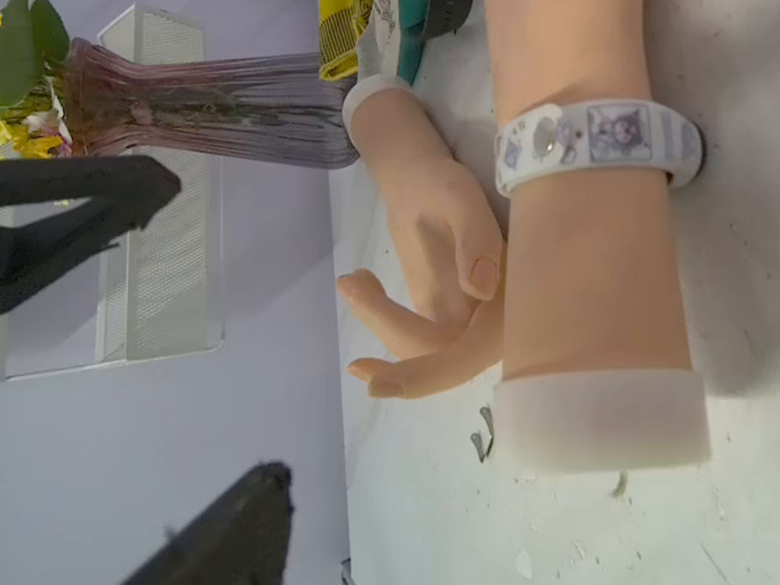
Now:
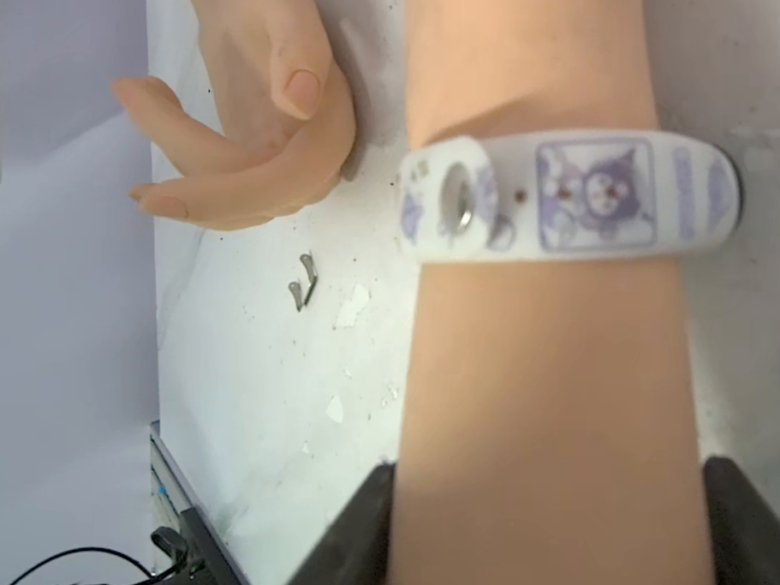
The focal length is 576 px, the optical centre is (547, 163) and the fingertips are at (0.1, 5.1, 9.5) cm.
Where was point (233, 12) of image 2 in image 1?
[418, 205]
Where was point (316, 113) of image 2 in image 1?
[494, 293]
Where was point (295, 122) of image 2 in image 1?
[477, 302]
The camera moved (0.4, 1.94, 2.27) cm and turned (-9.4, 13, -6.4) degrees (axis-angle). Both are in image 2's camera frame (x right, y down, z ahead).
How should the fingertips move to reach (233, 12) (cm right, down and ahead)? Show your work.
Same point in image 1: (418, 205)
Lens distortion: small, but non-square pixels can throw off triangulation
Estimated depth ~ 22.2 cm
Right of the camera ~ -12.1 cm
Down from the camera ~ -5.4 cm
From the fingertips = (right, down, depth) - fingertips = (-12.1, -5.4, 22.2) - (0.1, 5.1, 9.5) = (-12.2, -10.5, 12.7) cm
Between the fingers? no
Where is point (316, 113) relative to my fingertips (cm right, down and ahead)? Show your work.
Same point in image 1: (494, 293)
Lens distortion: small, but non-square pixels can throw off triangulation
Estimated depth ~ 19.4 cm
Right of the camera = (x - centre x) * depth / focal length = (316 - 547) * 19.4 / 576 = -7.8 cm
Down from the camera = (y - centre y) * depth / focal length = (113 - 163) * 19.4 / 576 = -1.7 cm
From the fingertips = (right, down, depth) - fingertips = (-7.8, -1.7, 19.4) - (0.1, 5.1, 9.5) = (-7.9, -6.8, 9.9) cm
Between the fingers? no
